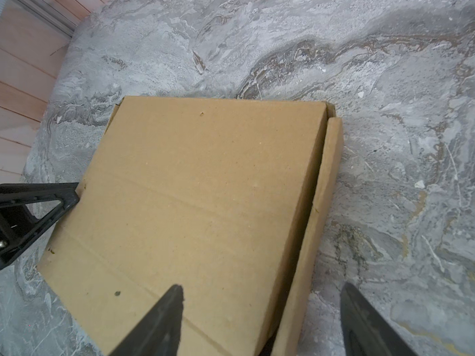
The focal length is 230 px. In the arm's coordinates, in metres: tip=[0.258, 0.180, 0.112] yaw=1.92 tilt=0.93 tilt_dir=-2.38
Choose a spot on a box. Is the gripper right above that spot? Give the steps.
Box: at (205, 187)
Where the gripper would land: (295, 284)
Offset right in the image ≈ -0.071 m
Offset up in the image ≈ 0.063 m
Image right, in the arm's axes = (cos(yaw), sin(yaw)) = (cos(1.92), sin(1.92)) = (-0.342, 0.940)
Image up, in the arm's axes = (-sin(yaw), cos(yaw)) = (-0.940, -0.342)
Move = offset right × image right + offset up × image up = -0.071 × (-0.342, 0.940) + 0.063 × (-0.940, -0.342) = (-0.035, -0.088) m
New position = tip + move = (0.258, 0.180) + (-0.035, -0.088) = (0.223, 0.092) m
Distance to move = √((-0.035)² + (-0.088)²) = 0.095 m
Lined up (within 0.02 m)? 0.095 ≥ 0.02, so no
